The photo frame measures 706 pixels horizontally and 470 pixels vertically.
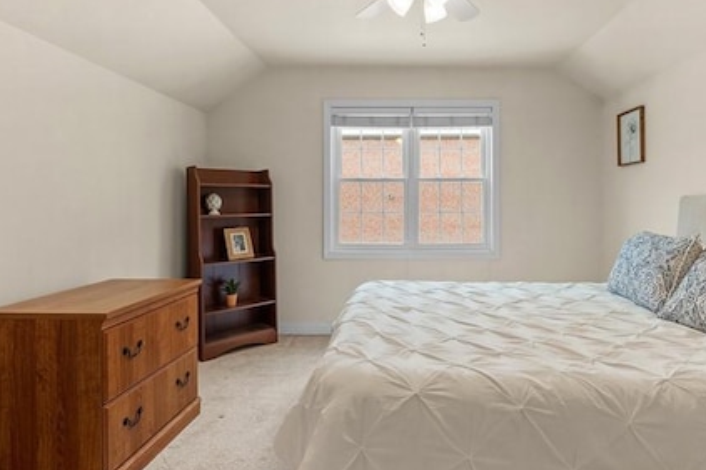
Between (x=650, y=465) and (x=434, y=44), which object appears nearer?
(x=650, y=465)

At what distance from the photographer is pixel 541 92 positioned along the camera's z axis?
13.7ft

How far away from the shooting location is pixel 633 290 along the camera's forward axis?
2.38m

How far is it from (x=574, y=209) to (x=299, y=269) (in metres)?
2.59

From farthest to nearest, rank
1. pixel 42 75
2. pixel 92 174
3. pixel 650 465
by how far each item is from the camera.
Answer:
1. pixel 92 174
2. pixel 42 75
3. pixel 650 465

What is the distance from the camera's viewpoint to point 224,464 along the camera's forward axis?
2.37 metres

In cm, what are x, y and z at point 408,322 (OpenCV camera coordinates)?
(25, 38, 213)

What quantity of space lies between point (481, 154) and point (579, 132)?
912mm

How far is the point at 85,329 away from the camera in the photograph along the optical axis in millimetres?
2087

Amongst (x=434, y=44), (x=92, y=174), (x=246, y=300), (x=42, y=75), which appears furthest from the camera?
(x=246, y=300)

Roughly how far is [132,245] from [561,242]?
11.5ft

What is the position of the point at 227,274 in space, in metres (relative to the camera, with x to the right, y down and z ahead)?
(-1.06, 0.33, 4.31)

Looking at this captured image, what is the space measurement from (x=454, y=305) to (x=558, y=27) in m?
2.17

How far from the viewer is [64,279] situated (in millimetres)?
2744

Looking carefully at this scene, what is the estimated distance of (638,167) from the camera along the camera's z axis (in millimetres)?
3578

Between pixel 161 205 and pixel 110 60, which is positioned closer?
pixel 110 60

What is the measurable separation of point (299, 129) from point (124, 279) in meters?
1.98

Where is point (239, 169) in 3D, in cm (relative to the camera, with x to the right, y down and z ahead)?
(-101, -61, 443)

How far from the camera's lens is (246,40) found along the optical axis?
364 centimetres

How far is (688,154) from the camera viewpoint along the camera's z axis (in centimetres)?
296

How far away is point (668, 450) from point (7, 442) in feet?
7.90

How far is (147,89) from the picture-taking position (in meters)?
3.55

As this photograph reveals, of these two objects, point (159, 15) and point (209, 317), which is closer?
point (159, 15)
